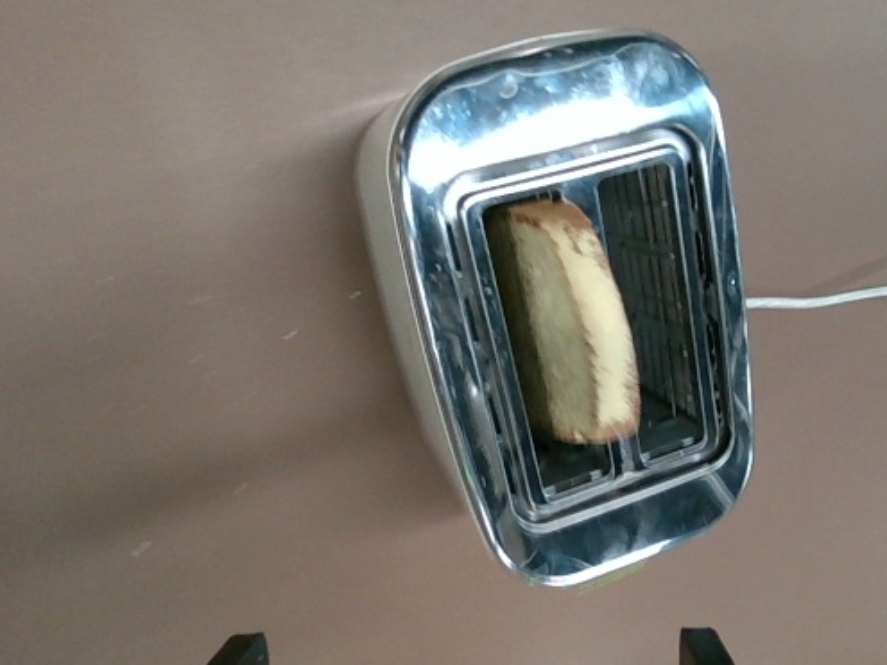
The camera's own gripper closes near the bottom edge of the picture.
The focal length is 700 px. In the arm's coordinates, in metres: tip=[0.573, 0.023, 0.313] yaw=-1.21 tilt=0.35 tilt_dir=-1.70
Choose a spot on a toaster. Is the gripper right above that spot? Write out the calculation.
Toaster: pixel (481, 119)
Where the gripper would land: (350, 356)
Gap right in the image ~ 0.043 m
Gap up in the image ~ 0.130 m
Image right, in the arm's axes = (cos(yaw), sin(yaw)) = (cos(-1.21), sin(-1.21)) = (0.353, -0.936)
Image up, in the arm's axes = (-sin(yaw), cos(yaw)) = (0.936, 0.353)
Move = gap right * image right + gap up * image up = 0.043 * (0.353, -0.936) + 0.130 * (0.936, 0.353) = (0.137, 0.006) m
New position = tip + move = (0.573, 0.023) + (0.137, 0.006) = (0.710, 0.029) m
Distance to move = sqrt(0.137**2 + 0.006**2) = 0.137 m
Lined up (within 0.02 m)? 0.137 >= 0.02, so no
